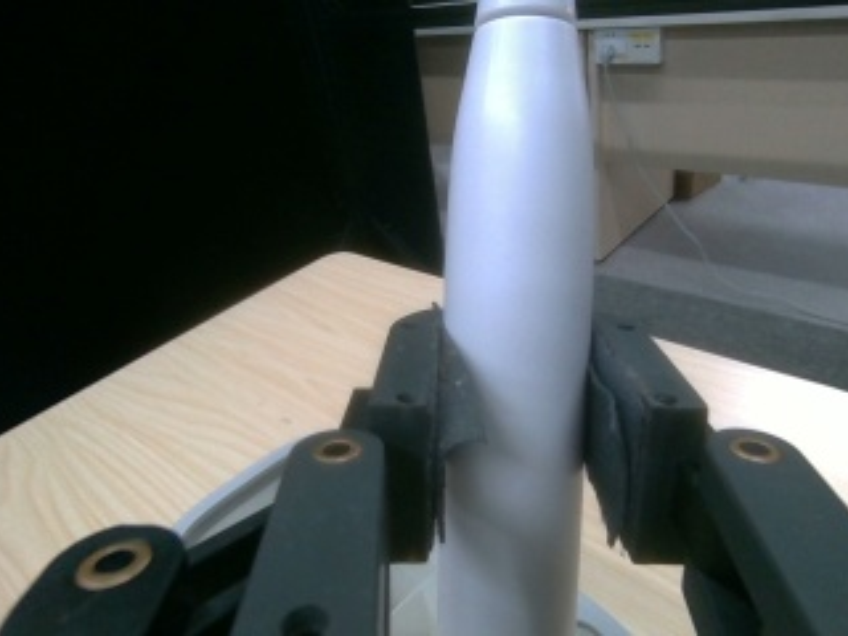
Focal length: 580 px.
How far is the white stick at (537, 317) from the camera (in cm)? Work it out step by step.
Physical size ~ 2.2 cm
Endpoints: (447, 316), (590, 319)
Size in the image = sqrt((590 - 447)**2 + (319 - 316)**2) = 143 px
Distance from the camera = focal length * physical size / size in the image = 580 * 2.2 / 143 = 8.9 cm
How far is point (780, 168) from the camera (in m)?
1.333
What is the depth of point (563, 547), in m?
0.091
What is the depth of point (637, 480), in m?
0.073
